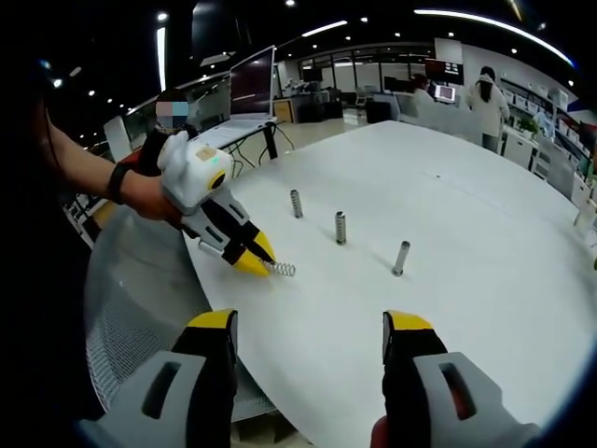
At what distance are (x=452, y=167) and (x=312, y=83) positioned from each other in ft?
17.431

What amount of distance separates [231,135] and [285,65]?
5.941 meters

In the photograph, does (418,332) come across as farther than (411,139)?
No

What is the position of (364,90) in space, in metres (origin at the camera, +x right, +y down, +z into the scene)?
(1.622, -3.807, 4.311)

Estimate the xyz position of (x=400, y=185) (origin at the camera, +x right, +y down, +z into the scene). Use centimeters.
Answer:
(22.8, -10.3, 42.8)

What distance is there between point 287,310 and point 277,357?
0.065 meters

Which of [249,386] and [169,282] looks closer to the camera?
[249,386]

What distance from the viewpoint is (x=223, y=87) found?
4365 mm

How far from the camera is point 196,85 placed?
4023 mm

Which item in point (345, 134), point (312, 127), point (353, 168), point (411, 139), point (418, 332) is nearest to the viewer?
point (418, 332)

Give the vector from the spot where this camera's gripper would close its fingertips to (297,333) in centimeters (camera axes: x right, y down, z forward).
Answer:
(-1.4, 6.6, 9.1)

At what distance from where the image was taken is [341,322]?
21.9 cm

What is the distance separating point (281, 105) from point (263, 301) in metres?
5.343

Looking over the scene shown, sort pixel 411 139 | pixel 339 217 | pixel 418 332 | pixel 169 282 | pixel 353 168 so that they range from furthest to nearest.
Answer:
pixel 411 139 → pixel 353 168 → pixel 169 282 → pixel 339 217 → pixel 418 332

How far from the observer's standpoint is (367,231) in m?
0.330

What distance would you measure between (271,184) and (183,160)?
36.3 centimetres

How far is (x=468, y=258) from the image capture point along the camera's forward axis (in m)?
0.242

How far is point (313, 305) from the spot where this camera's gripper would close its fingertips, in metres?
0.124

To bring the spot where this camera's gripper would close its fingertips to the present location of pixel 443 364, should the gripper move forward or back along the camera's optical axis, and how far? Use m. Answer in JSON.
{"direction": "back", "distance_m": 0.081}

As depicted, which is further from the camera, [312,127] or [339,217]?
[312,127]

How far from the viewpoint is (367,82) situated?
430.8 cm

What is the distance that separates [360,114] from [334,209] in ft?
16.735

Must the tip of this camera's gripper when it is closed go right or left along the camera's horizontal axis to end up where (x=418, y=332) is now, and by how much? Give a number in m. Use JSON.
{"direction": "right", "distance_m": 0.048}

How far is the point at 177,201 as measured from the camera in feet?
0.599

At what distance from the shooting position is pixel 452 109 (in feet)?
2.696

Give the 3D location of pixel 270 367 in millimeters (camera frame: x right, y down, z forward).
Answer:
(-41, 161, 185)

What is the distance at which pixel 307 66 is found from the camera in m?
4.315
